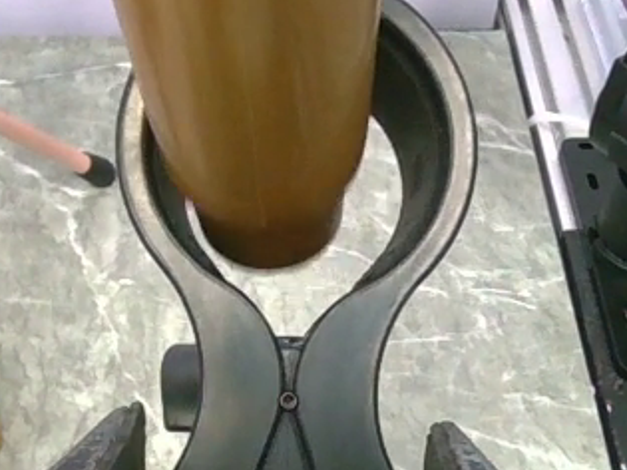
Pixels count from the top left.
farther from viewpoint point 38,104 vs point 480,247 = point 38,104
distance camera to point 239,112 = 11.0 centimeters
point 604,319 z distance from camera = 51.3 centimeters
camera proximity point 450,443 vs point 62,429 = point 450,443
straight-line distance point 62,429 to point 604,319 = 32.4 centimeters
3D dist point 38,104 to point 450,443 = 59.9 centimeters
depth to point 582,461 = 45.8 centimeters
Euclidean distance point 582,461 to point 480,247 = 16.0 centimeters
